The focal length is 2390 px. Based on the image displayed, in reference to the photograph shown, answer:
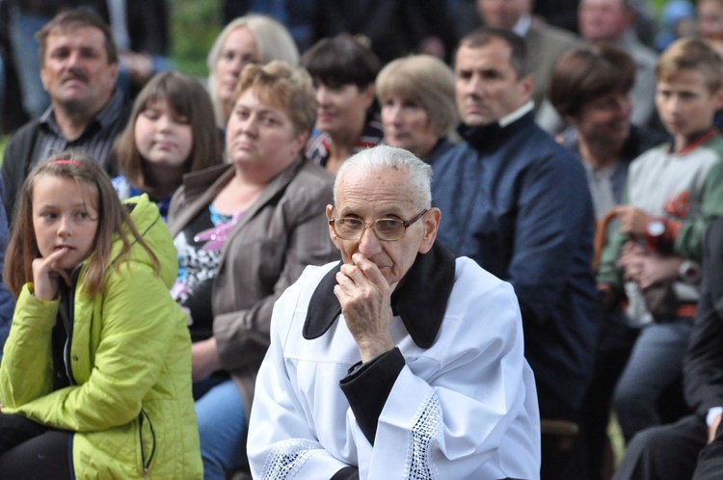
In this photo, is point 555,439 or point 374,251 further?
point 555,439

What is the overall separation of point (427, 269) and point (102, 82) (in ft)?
18.0

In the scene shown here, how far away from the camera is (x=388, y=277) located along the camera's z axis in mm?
7148

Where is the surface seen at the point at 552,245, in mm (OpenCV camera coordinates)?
(791, 22, 9867)

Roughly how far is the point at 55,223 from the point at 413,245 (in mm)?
1794

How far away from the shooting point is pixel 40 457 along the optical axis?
27.2ft

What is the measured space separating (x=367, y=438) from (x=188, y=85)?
4655mm

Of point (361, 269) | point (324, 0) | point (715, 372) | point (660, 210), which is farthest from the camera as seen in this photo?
point (324, 0)

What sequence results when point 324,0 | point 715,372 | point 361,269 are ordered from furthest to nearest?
point 324,0
point 715,372
point 361,269

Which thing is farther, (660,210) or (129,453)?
(660,210)

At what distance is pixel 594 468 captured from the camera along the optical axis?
1162cm

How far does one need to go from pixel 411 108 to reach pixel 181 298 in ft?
6.52

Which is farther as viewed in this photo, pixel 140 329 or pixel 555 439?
pixel 555 439

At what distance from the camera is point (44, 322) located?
823cm

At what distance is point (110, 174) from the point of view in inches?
474

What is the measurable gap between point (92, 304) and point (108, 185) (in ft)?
1.79

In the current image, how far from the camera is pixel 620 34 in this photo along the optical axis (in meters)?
16.1

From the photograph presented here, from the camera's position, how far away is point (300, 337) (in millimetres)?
7469

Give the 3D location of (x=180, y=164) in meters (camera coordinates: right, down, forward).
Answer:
(-0.86, -0.36, 11.39)

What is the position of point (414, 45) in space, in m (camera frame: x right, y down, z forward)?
(0.41, -1.52, 18.64)

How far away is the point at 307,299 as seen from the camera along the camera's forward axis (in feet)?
25.1

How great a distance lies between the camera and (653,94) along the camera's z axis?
49.6ft

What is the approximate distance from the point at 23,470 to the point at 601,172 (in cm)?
530
